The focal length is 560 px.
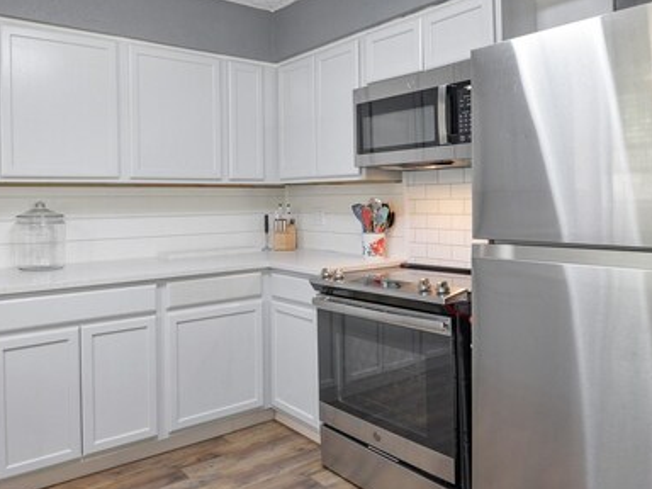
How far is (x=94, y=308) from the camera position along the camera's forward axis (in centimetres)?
246

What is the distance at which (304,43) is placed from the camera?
3.24 m

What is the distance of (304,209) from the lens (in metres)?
3.77

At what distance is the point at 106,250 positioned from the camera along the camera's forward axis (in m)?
3.11

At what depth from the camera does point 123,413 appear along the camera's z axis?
8.50 ft

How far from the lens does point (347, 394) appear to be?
2.55 metres

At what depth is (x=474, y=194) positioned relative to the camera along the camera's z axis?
176 cm

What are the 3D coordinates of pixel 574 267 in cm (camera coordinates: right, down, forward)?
(64, 6, 152)

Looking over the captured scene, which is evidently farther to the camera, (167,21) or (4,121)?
(167,21)

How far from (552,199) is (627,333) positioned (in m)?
0.38

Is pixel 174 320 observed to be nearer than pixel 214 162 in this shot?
Yes

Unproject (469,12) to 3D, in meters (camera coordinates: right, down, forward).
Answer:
(0.61, -0.99, 2.37)

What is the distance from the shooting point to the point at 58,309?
2.36 meters

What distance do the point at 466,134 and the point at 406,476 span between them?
1.38 m

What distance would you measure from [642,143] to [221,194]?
2.63 m

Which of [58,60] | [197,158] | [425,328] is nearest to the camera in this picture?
[425,328]

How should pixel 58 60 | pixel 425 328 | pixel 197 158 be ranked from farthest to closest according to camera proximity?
1. pixel 197 158
2. pixel 58 60
3. pixel 425 328

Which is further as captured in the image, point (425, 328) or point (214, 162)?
point (214, 162)

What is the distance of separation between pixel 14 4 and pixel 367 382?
2388 mm

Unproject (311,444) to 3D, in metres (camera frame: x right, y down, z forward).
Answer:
(-0.08, 1.01, 2.93)

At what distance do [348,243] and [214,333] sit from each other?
1.02 m

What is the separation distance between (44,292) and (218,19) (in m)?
1.86

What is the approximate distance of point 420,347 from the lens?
219 cm
